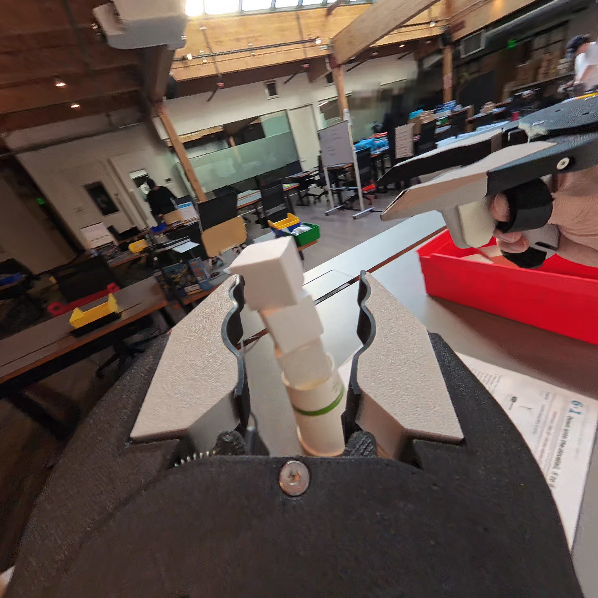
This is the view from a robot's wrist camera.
**Question:** Estimate depth: pixel (313, 336). Report lengths in feet.
**Answer:** 0.9 ft

**Question:** From the camera, how far is pixel (485, 421) (feet)?
**Answer:** 0.2 ft

**Question:** So how far away from us is pixel (96, 295) in this picture (feet)?
**Answer:** 7.6 ft

**Question:** Quick one: pixel (9, 435) nearer the lens than pixel (281, 217)?
**Answer:** yes

**Question:** In this picture, how far from the camera is pixel (242, 200) (feet)?
**Answer:** 14.5 ft

